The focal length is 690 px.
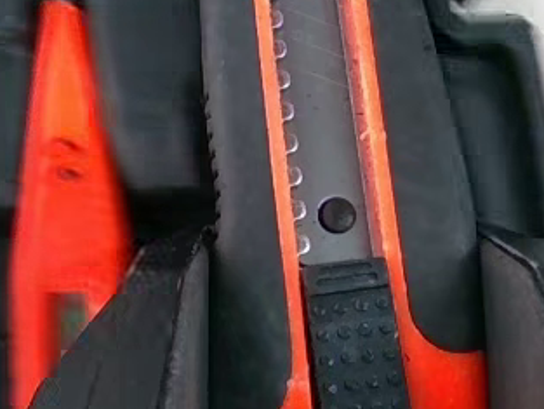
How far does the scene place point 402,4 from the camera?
4.44 inches

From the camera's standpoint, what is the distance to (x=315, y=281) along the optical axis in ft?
0.307

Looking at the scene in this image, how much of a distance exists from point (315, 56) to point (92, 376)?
6.4cm

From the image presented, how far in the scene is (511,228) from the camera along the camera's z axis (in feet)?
0.326

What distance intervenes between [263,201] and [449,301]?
0.097ft

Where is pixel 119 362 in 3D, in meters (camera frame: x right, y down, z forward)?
(-0.015, 0.016, 0.068)

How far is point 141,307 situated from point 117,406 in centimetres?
1.7

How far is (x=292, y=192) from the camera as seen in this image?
0.335 feet

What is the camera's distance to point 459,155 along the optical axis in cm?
10.4

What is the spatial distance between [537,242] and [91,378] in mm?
60

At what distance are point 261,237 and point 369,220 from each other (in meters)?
0.016

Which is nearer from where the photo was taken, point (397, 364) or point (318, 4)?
point (397, 364)

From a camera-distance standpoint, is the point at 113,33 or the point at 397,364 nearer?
the point at 397,364

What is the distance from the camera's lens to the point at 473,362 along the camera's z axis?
0.090 metres

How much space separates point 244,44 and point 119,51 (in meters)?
0.020

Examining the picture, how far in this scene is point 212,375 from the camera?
0.090 m

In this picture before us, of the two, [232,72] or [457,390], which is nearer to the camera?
[457,390]

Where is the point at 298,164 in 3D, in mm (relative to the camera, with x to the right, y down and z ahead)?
(4, -6, 104)

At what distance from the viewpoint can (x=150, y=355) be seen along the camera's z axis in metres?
0.069

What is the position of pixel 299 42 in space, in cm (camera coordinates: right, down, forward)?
(0.4, -2.6, 11.2)

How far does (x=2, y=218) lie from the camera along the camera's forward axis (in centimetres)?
11.3
